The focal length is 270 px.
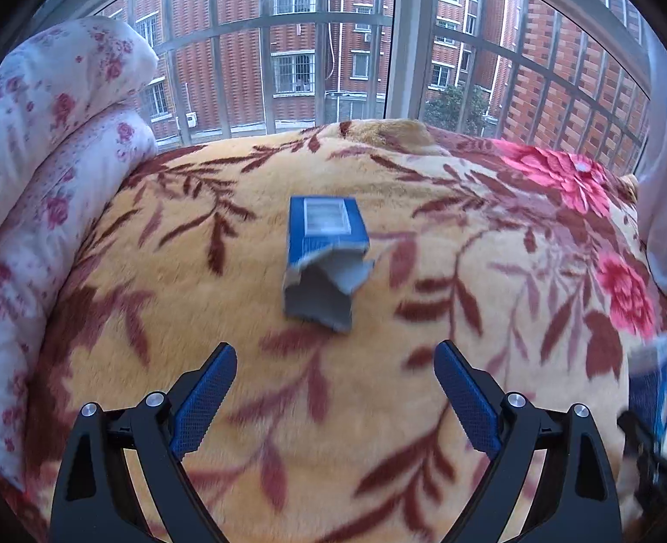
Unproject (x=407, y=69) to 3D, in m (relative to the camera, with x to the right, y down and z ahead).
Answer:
(0.119, -0.330, 0.330)

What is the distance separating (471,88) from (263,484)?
0.711 m

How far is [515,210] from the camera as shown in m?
0.292

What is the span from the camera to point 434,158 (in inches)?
13.92

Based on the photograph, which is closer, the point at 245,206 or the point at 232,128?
the point at 245,206

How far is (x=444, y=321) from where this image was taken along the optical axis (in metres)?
0.185

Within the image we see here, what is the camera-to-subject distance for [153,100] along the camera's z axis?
42.0 cm

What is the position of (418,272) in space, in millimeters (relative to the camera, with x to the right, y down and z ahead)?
(70, 1, 212)

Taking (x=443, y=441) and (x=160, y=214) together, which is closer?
(x=443, y=441)

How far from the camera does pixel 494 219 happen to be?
275 mm

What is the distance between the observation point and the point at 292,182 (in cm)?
29.4

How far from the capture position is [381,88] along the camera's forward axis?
388 millimetres

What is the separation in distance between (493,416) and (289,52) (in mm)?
602

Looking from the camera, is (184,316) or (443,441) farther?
(184,316)

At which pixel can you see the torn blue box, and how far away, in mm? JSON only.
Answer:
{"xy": [324, 266], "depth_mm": 157}

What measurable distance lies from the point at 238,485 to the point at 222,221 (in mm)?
228

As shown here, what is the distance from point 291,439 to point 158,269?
0.173 m

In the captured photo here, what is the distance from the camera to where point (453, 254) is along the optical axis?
0.231 m
